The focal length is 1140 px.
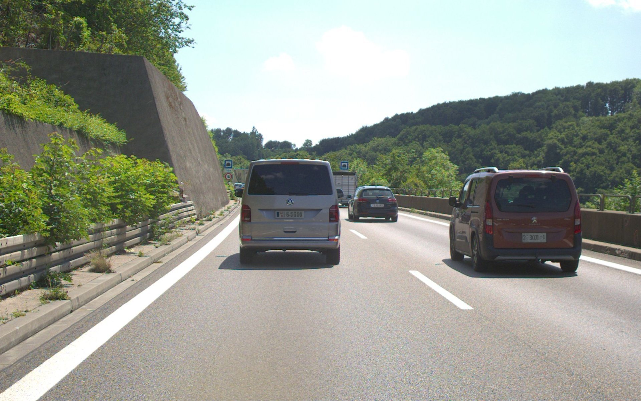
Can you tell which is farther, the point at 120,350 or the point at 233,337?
the point at 233,337

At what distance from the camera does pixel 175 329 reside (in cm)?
1194

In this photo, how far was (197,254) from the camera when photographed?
2385 centimetres

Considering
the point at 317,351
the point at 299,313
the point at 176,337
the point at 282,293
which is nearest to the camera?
the point at 317,351

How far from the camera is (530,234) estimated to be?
61.4 feet

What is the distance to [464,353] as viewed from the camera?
34.1 feet

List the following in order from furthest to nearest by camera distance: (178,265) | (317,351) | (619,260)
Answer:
(619,260), (178,265), (317,351)

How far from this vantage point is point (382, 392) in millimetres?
8318

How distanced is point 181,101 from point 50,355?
122 ft

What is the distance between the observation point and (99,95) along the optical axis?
39048mm

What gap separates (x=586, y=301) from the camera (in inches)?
600

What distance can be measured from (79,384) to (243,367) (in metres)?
1.52

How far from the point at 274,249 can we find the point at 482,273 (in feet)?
11.9

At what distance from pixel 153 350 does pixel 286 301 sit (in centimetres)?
450

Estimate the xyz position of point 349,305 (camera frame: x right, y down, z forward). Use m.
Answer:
(0.39, 1.38, 14.53)

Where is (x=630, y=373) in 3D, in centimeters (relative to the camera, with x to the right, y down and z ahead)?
(256, 144, 938)

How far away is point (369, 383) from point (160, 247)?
52.3 ft

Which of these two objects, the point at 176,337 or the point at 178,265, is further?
the point at 178,265

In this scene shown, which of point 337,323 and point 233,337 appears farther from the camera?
point 337,323

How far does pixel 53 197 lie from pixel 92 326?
139 inches

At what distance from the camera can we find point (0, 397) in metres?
8.04

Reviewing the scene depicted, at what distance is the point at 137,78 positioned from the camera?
39.5 meters

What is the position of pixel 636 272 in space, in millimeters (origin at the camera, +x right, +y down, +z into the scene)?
(5640, 1339, 20308)
